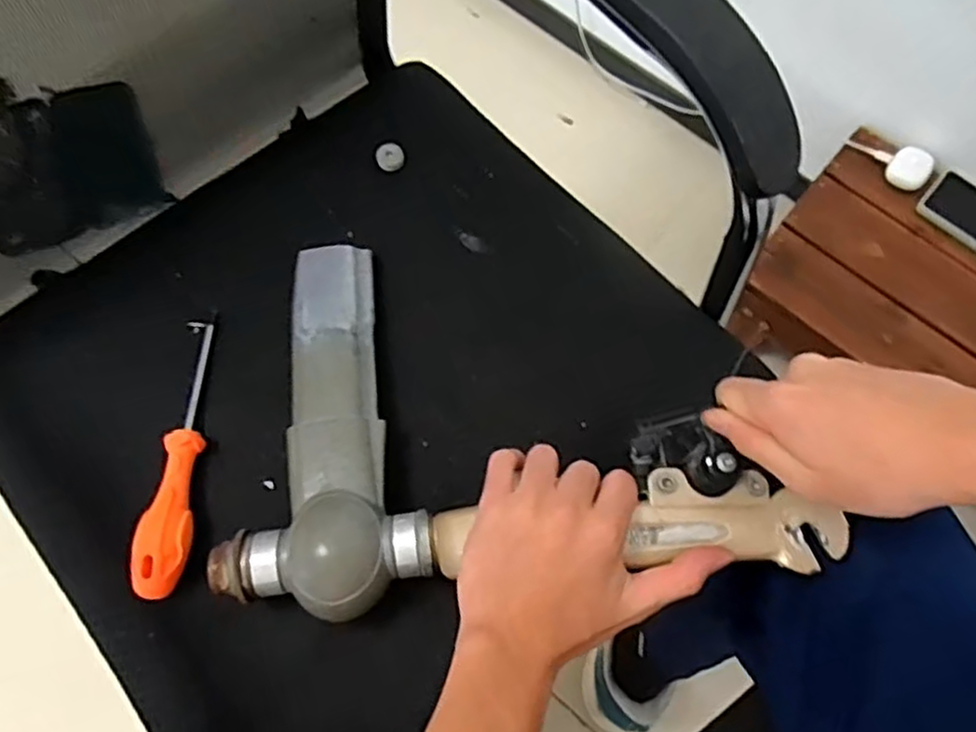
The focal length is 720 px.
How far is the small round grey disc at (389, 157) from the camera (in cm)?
58.9
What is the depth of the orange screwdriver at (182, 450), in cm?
48.7
